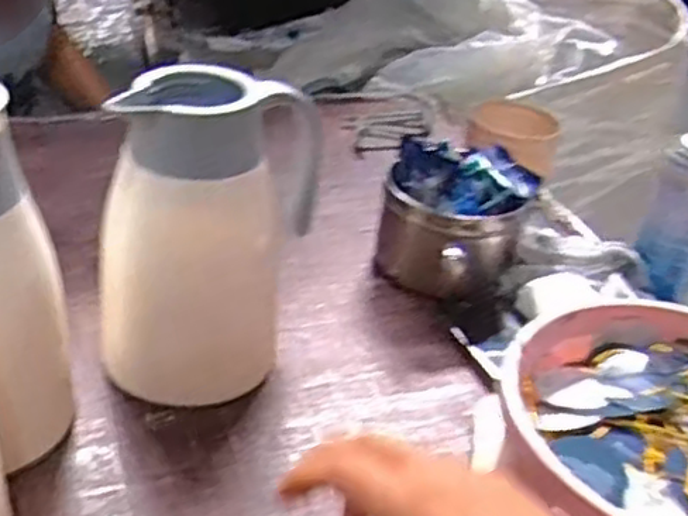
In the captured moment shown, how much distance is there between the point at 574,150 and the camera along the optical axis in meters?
1.296

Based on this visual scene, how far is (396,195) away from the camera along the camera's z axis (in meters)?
0.801

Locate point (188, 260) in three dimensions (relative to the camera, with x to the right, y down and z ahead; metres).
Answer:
(-0.113, 0.002, 0.628)

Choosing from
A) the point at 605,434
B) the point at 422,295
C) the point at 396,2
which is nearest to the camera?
the point at 605,434

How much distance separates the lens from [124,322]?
640mm

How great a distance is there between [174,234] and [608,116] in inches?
31.25

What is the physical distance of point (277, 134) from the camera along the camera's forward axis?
0.677m

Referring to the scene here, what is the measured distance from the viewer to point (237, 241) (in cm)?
63.6

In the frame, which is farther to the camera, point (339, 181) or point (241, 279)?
point (339, 181)

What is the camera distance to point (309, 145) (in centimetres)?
68.5

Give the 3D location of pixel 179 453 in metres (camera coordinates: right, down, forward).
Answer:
(-0.119, 0.141, 0.626)

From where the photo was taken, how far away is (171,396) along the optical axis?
66.4 cm

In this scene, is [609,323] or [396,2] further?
[396,2]

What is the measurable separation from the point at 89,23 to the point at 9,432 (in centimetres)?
197.2

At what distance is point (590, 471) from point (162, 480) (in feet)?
0.933

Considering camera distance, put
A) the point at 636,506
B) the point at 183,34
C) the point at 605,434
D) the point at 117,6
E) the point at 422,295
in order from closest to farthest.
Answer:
the point at 636,506 → the point at 605,434 → the point at 422,295 → the point at 183,34 → the point at 117,6

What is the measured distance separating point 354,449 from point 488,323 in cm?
45.3

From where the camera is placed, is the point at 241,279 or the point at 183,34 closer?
the point at 241,279

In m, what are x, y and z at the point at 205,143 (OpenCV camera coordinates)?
(-0.094, -0.078, 0.585)

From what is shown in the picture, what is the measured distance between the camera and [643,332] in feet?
2.033

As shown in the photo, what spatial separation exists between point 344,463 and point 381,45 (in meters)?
1.419

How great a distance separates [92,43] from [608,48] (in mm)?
1450

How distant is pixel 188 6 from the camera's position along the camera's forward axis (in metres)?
2.224
